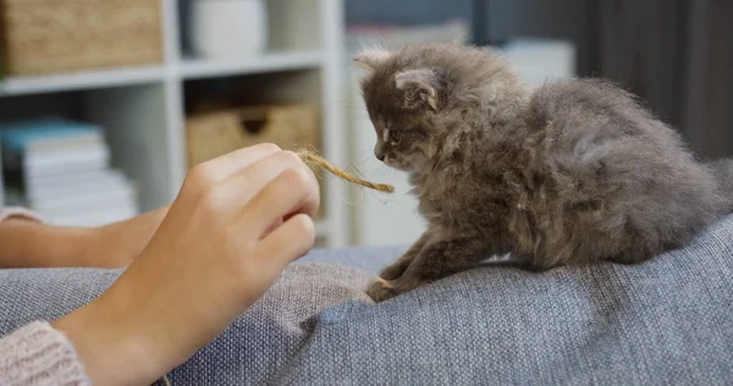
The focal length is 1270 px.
camera-to-spot at (561, 100) minus camera-to-spot at (188, 219) (m)? Digits only.
0.25
the depth at the woven storage basket located at (253, 131) (m)? Digits only.
2.91
The spot at (246, 33) to the woven storage basket located at (253, 131), how far (m)? Digits only.
0.22
How far is it from the spot at (561, 100) over to the spot at (224, 4) (m)? Digits only.
1.43
